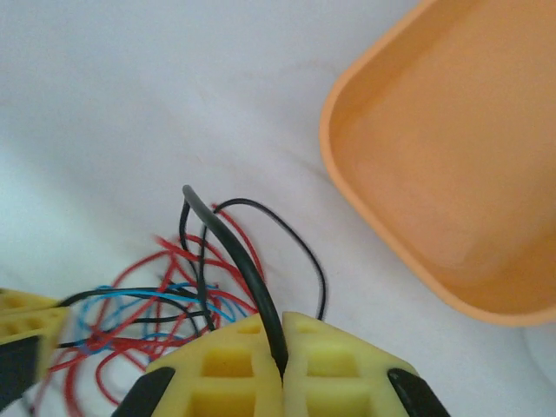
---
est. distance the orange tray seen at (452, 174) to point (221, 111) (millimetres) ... 171
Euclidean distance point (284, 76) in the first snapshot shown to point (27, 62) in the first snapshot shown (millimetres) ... 211
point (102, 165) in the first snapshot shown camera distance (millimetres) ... 263
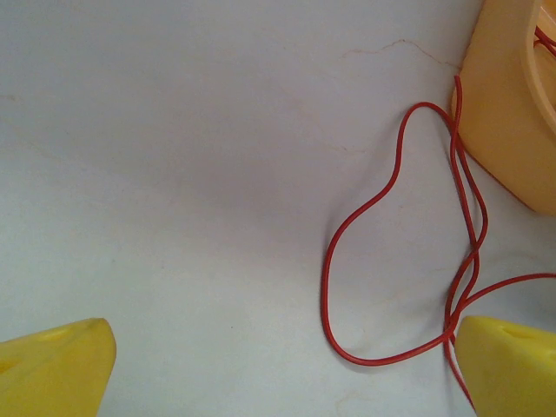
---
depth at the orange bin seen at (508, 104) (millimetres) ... 204
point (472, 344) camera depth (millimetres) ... 86
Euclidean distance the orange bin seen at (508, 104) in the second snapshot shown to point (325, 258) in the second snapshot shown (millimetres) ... 146
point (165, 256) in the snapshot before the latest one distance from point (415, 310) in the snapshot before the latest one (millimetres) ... 182
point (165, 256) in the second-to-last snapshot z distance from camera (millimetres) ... 251
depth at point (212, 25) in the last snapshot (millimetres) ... 185
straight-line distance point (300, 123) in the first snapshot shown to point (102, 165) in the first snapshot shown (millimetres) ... 155
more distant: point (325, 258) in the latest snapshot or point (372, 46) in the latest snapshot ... point (372, 46) in the latest snapshot
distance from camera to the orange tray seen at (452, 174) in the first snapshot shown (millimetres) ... 234
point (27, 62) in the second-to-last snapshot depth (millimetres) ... 277
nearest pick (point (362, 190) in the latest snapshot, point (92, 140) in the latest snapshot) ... point (92, 140) in the latest snapshot
